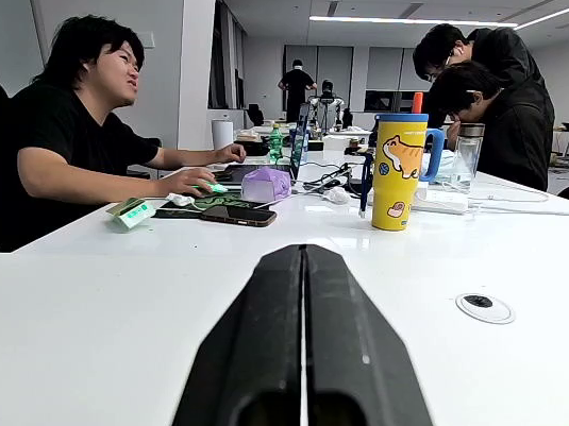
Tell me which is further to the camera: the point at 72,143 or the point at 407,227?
the point at 72,143

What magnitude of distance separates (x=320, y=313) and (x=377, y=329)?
0.44 inches

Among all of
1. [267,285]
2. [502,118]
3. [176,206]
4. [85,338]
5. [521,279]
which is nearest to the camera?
[267,285]

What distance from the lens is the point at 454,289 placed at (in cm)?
39.1

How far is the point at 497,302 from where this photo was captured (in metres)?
0.362

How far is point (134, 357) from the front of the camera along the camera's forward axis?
287 millimetres

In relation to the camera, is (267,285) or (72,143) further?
(72,143)

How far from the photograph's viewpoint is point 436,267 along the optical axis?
17.74 inches

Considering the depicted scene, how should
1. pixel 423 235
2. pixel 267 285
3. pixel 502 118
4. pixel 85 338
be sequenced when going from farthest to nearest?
pixel 502 118, pixel 423 235, pixel 85 338, pixel 267 285

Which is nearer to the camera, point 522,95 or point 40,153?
point 40,153

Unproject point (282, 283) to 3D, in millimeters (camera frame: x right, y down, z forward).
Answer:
(0, 16, 74)

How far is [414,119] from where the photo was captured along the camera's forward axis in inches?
21.24

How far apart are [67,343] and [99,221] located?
41.1cm

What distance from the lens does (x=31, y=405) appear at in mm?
240

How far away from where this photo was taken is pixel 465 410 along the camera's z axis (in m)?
0.227

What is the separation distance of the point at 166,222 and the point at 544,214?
0.818 metres

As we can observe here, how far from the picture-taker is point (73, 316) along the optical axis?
0.348 metres

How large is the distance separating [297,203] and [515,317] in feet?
1.716

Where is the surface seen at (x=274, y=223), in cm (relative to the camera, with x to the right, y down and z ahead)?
(-1.9, 2.2, 64.5)

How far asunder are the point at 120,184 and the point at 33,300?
0.451 m

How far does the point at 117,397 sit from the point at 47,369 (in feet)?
0.258

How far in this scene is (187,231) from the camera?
60.7cm

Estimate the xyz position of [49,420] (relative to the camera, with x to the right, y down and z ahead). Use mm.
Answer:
(-168, 148, 228)
